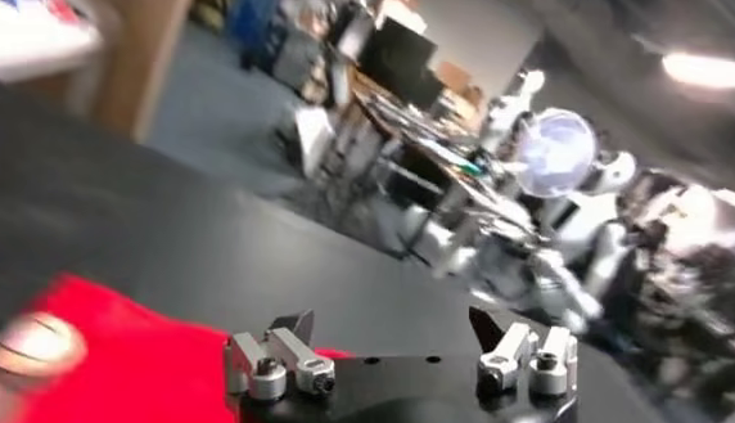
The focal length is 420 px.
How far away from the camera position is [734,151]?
5.666 m

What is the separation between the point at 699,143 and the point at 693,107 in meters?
0.522

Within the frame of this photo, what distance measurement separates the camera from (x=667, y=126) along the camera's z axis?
582.0 cm

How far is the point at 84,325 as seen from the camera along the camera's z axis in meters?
0.286

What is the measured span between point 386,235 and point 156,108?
1825mm

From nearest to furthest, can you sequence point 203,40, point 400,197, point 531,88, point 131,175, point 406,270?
point 131,175 < point 406,270 < point 531,88 < point 400,197 < point 203,40

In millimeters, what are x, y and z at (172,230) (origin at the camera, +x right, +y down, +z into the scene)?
(-201, 20, 440)

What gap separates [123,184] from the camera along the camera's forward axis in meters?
0.464

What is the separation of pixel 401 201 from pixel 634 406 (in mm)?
3544

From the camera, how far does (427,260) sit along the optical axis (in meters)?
3.032

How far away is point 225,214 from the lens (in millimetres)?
523

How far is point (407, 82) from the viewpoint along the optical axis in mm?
2156

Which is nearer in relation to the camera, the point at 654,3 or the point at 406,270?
the point at 406,270

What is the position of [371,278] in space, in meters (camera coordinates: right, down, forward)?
(0.006, 0.092, 0.585)

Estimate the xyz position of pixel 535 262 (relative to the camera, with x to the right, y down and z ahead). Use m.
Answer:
(0.684, 0.210, 1.702)

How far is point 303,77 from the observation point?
603.5cm

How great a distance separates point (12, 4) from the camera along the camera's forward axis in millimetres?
682

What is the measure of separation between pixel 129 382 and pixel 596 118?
707.4 centimetres

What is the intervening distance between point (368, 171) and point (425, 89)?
2.082m

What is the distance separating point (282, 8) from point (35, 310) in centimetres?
754.9

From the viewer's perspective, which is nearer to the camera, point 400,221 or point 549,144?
point 549,144

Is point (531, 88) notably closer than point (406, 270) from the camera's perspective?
No

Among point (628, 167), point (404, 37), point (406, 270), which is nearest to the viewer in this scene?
point (406, 270)
